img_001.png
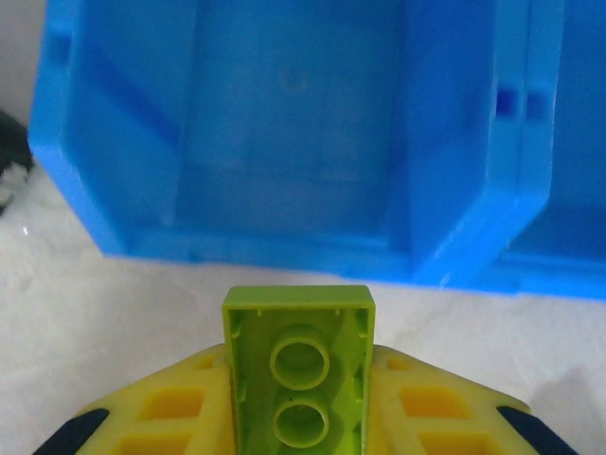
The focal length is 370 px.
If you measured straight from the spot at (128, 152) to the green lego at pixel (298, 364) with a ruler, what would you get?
about 0.12 metres
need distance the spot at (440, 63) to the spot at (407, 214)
about 0.07 metres
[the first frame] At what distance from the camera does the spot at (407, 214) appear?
about 0.18 metres
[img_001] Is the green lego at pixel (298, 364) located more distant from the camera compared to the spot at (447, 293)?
no
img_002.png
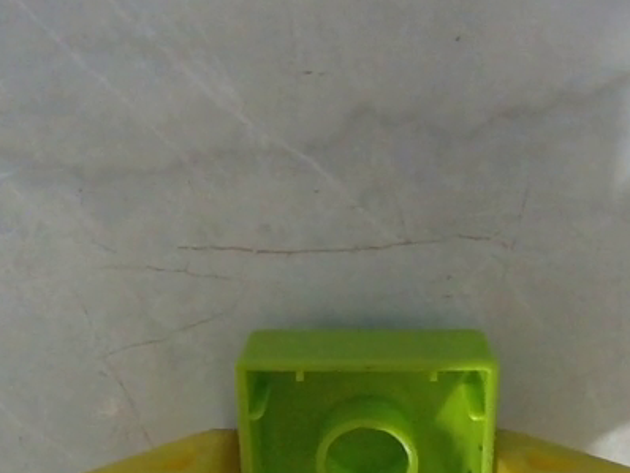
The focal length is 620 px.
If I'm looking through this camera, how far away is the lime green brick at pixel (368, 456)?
about 0.08 metres
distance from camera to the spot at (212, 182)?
about 0.08 metres
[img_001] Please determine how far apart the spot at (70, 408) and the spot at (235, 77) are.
about 0.22 metres
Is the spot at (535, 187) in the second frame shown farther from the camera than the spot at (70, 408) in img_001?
no
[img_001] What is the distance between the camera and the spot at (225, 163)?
about 0.22 metres
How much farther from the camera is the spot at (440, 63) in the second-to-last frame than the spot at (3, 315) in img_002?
0.07 metres
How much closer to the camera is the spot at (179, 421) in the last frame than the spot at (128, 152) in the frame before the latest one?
0.06 metres
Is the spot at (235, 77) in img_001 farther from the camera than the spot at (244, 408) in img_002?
yes
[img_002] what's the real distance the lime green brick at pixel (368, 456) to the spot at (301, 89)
about 0.05 metres
